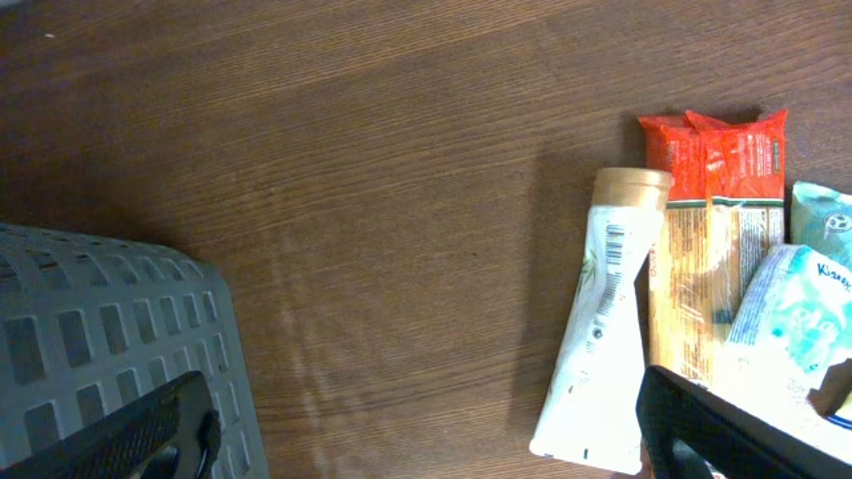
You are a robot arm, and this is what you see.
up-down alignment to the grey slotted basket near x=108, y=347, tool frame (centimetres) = down by 7
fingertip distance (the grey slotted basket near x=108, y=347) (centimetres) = 19
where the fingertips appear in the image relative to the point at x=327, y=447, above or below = above
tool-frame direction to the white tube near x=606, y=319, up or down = down
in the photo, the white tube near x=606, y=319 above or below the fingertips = above
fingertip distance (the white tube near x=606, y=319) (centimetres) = 23
